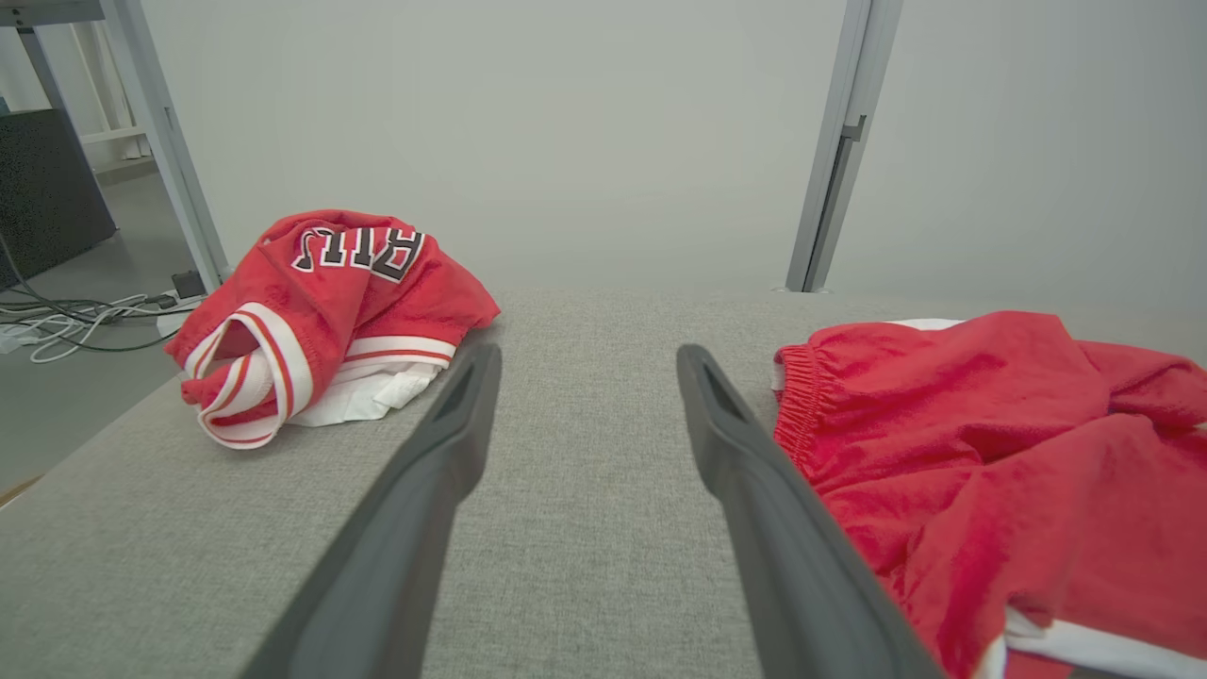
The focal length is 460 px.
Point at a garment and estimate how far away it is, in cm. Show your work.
Position in the image: (324, 333)
Endpoints: (218, 441), (421, 233)
Apparent size = sqrt((421 - 218)^2 + (441 - 233)^2) = 291 px
Real size ≈ 16.4 cm
Depth = focal length * real size / apparent size = 460 * 16.4 / 291 = 25.9 cm
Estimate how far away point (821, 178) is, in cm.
65.4
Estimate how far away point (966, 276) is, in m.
0.704
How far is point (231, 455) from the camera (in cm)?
25.0
